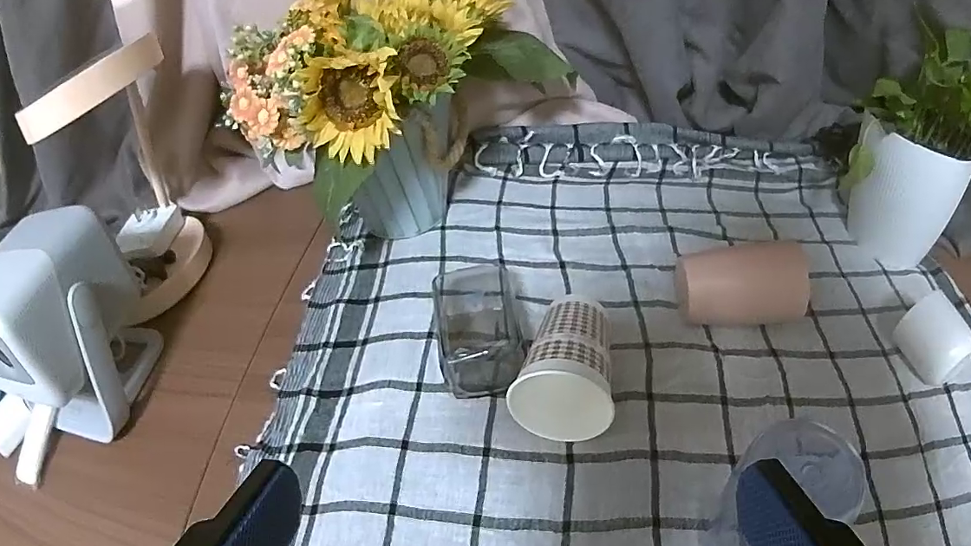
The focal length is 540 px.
> how wide would u say the patterned paper cup at pixel 560,395 is
Roughly 6.0 centimetres
> From the image, estimate how long the patterned paper cup at pixel 560,395 really is.
Roughly 10.0 centimetres
